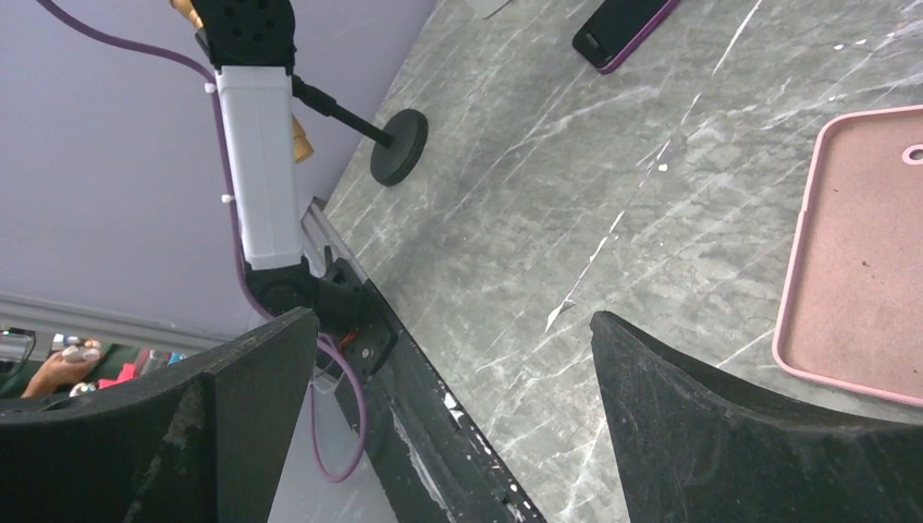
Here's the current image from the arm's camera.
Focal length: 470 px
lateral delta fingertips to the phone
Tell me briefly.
Maybe 0.137 m to the right.
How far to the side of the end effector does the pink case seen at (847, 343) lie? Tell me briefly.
0.199 m to the right.
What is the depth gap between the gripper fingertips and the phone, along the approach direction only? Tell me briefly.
0.342 m from the fingertips.
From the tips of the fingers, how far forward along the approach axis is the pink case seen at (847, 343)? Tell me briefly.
Close to 0.040 m.
